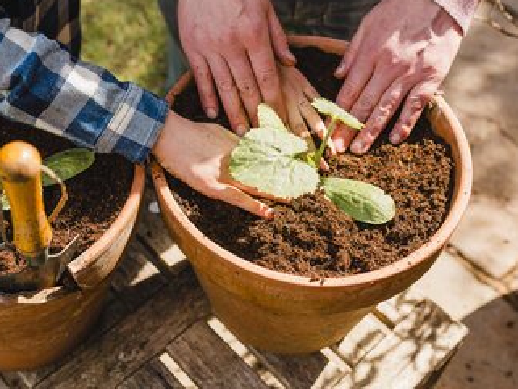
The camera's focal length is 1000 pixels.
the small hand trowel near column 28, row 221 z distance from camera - 0.810 meters.
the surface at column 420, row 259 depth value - 0.910 meters.
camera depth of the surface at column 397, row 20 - 1.023 meters.
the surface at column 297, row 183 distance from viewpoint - 0.904 meters.
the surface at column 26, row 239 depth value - 0.829 meters.
